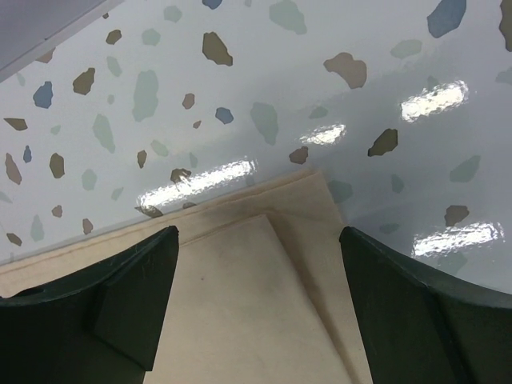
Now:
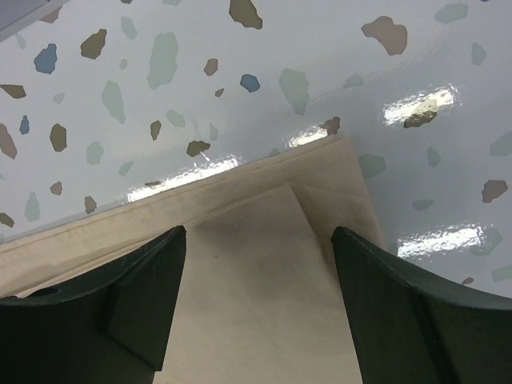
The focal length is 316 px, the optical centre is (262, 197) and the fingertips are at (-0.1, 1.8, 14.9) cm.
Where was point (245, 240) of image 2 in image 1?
[228, 264]
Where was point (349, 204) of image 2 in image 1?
[321, 231]
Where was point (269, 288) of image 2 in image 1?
[252, 308]
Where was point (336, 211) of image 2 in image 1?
[309, 238]
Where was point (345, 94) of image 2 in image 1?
[311, 125]
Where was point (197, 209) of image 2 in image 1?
[184, 234]
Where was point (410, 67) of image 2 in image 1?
[370, 98]
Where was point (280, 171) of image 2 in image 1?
[257, 202]
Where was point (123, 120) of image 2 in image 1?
[113, 150]
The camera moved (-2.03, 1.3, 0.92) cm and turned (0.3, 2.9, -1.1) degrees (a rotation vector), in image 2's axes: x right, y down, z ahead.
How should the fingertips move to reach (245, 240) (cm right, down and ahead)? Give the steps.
In image 1: (228, 264)
Lens distortion: small
With the camera's turn undone = (228, 264) rotated by (-0.3, -2.9, 1.1) degrees = (210, 265)
Disparity in x = 210 − 245 = -35 px
Pixels from centre = 210 − 262 = -52 px
Depth = (focal length × move right − pixels from centre × move ahead) ÷ disparity = (316 × (-2.03) − (-52) × 0.92) ÷ (-35) = (-641.48 − (-47.84)) ÷ (-35) = -593.64 ÷ (-35) = 17.0 cm
Right of the camera = (x − centre x) × depth ÷ focal length = (245 − 262) × 17.0 ÷ 316 = -0.9 cm
Down from the camera = (y − centre y) × depth ÷ focal length = (240 − 197) × 17.0 ÷ 316 = 2.3 cm
From the fingertips = (right, down, depth) − fingertips = (-0.9, 2.3, 17.0) − (-0.1, 1.8, 14.9) = (-0.8, 0.5, 2.1) cm
Would closing now pinch that exact spot? no
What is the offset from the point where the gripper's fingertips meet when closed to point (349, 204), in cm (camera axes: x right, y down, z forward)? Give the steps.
In image 1: (321, 231)
Lens distortion: small
With the camera's turn undone = (321, 231) rotated by (-0.3, -2.9, 1.1) degrees = (304, 233)
Disparity in x = 304 − 349 = -45 px
Pixels from centre = 304 − 262 = 42 px
Depth = (focal length × move right − pixels from centre × move ahead) ÷ disparity = (316 × (-2.03) − 42 × 0.92) ÷ (-45) = (-641.48 − 38.64) ÷ (-45) = -680.12 ÷ (-45) = 15.1 cm
Right of the camera = (x − centre x) × depth ÷ focal length = (349 − 262) × 15.1 ÷ 316 = 4.2 cm
Down from the camera = (y − centre y) × depth ÷ focal length = (204 − 197) × 15.1 ÷ 316 = 0.3 cm
From the fingertips = (right, down, depth) − fingertips = (4.2, 0.3, 15.1) − (-0.1, 1.8, 14.9) = (4.3, -1.5, 0.2) cm
Would closing now pinch that exact spot? maybe
